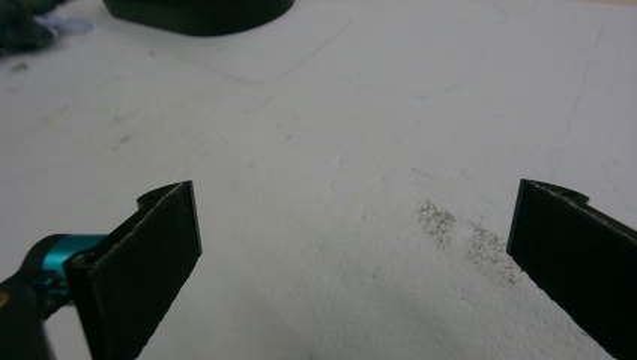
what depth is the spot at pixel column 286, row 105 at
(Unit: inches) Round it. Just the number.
10

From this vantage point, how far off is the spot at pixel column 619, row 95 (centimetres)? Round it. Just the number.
21

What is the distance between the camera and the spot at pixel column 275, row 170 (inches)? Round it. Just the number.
8

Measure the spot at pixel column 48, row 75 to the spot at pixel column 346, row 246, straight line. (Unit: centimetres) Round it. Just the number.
37

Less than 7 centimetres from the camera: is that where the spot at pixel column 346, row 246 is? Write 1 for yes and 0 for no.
0

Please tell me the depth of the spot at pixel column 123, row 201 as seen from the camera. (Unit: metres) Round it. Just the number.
0.20

